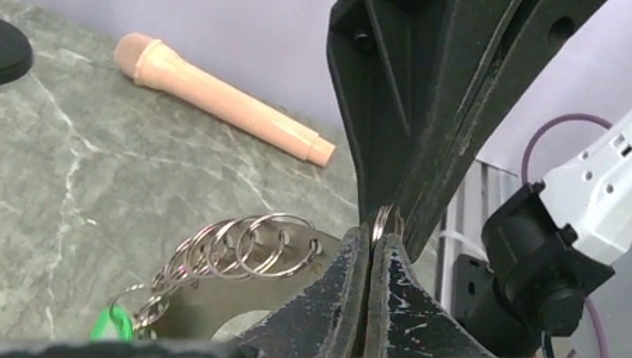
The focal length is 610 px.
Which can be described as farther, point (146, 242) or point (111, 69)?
point (111, 69)

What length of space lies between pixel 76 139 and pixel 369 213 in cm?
43.6

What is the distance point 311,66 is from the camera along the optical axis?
695 millimetres

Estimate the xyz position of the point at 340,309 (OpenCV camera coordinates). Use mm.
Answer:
(4, 20, 94)

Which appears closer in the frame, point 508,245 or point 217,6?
point 508,245

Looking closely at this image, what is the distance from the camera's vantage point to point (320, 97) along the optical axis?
71.3 centimetres

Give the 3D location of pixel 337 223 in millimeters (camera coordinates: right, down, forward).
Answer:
(22, 41, 566)

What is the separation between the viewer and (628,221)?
368 millimetres

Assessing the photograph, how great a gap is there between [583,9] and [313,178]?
462 millimetres

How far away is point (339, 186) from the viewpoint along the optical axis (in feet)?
2.000

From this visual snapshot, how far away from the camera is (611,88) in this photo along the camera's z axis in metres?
0.637

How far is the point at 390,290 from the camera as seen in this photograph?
102 mm

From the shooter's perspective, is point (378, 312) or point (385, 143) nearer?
point (378, 312)

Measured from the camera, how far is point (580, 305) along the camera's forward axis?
1.281ft

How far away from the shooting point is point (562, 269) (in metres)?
0.385

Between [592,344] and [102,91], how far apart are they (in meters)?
0.524

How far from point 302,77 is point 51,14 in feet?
0.902
